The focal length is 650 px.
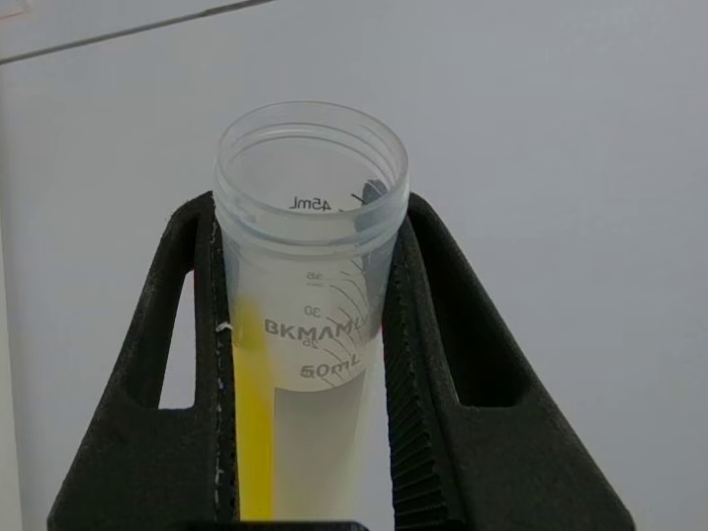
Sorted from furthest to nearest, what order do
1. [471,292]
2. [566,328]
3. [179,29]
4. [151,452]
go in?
[179,29] → [566,328] → [471,292] → [151,452]

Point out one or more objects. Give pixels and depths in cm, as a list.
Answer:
- tilted yellow-pigment test tube (304, 309): 9.0 cm

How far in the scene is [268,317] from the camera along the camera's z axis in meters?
0.091

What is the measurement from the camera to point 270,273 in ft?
0.287

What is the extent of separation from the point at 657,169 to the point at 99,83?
0.346m

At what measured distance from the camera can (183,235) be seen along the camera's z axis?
0.306 feet

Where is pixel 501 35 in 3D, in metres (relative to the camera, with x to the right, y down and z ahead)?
(0.090, -0.143, 0.412)

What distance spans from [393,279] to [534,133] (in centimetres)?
33.5

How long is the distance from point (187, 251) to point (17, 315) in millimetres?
333

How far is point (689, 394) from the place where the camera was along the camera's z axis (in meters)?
0.378

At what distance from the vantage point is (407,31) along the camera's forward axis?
1.349ft

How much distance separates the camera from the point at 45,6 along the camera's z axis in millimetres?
411

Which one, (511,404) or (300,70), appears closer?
(511,404)

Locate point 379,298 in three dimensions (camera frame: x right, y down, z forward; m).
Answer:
(0.003, 0.005, 0.096)

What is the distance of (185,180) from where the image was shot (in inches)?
15.41

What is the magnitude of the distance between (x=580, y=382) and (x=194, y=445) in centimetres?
34.6

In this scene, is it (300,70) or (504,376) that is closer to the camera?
(504,376)

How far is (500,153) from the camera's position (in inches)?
15.69
